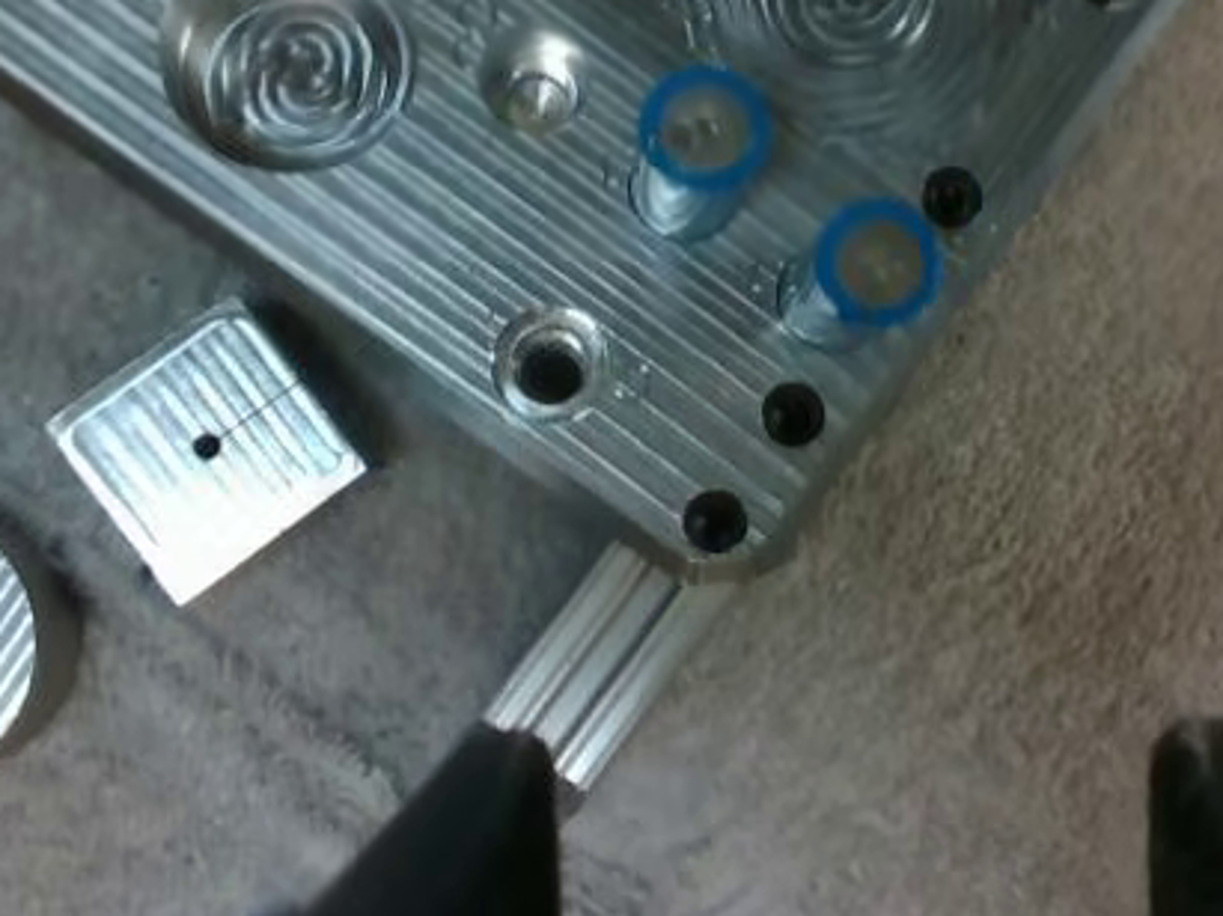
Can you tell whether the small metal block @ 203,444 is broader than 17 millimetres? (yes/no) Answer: yes
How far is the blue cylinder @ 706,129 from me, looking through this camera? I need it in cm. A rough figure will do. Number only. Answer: 25
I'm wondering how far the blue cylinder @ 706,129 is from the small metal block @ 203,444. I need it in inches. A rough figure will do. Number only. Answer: 5
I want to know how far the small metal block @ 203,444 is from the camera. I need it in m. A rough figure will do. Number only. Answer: 0.32
